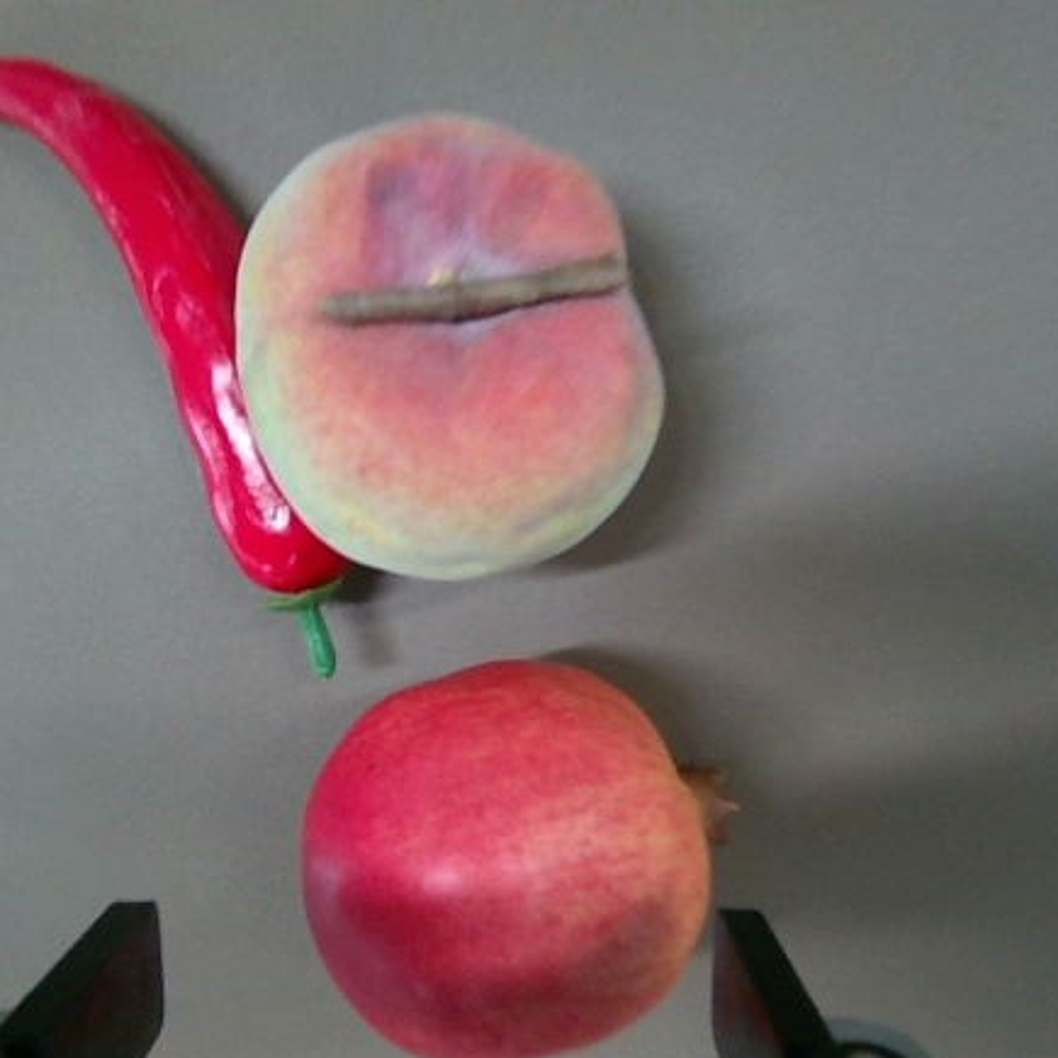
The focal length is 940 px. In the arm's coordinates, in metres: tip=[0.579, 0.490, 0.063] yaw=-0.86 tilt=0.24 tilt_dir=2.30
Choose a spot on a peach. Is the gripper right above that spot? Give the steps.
Peach: at (456, 378)
Spot straight below the gripper: (445, 929)
Error right in the picture ~ 0.005 m
Error up in the picture ~ 0.093 m
Picture right, in the arm's axes = (cos(yaw), sin(yaw)) = (cos(-0.86), sin(-0.86)) = (0.652, -0.758)
Picture up, in the arm's axes = (-sin(yaw), cos(yaw)) = (0.758, 0.652)
Move = error right * picture right + error up * picture up = 0.005 * (0.652, -0.758) + 0.093 * (0.758, 0.652) = (0.074, 0.057) m
Target = tip + move = (0.579, 0.490) + (0.074, 0.057) = (0.653, 0.547) m
Length of the move = sqrt(0.074**2 + 0.057**2) = 0.093 m
Lined up (within 0.02 m)? 0.093 >= 0.02, so no
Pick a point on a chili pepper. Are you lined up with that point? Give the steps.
Chili pepper: at (173, 229)
Spot straight below the gripper: (445, 929)
Error right in the picture ~ -0.071 m
Error up in the picture ~ 0.132 m
Picture right, in the arm's axes = (cos(yaw), sin(yaw)) = (cos(-0.86), sin(-0.86)) = (0.652, -0.758)
Picture up, in the arm's axes = (-sin(yaw), cos(yaw)) = (0.758, 0.652)
Move = error right * picture right + error up * picture up = -0.071 * (0.652, -0.758) + 0.132 * (0.758, 0.652) = (0.054, 0.140) m
Target = tip + move = (0.579, 0.490) + (0.054, 0.140) = (0.633, 0.630) m
Length of the move = sqrt(0.054**2 + 0.140**2) = 0.150 m
Lined up (within 0.02 m)? 0.150 >= 0.02, so no
